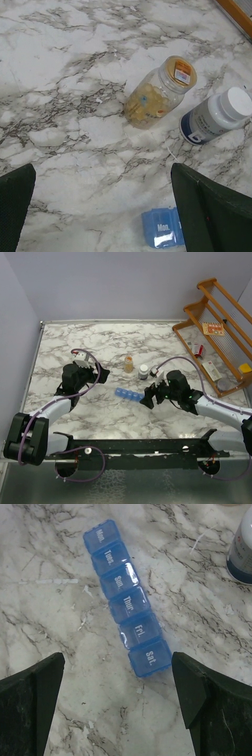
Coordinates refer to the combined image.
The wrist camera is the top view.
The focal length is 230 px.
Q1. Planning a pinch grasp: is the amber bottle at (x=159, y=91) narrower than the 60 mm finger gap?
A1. Yes

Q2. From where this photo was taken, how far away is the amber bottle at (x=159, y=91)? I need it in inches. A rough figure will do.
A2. 10 in

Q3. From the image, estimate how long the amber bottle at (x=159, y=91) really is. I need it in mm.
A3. 99 mm

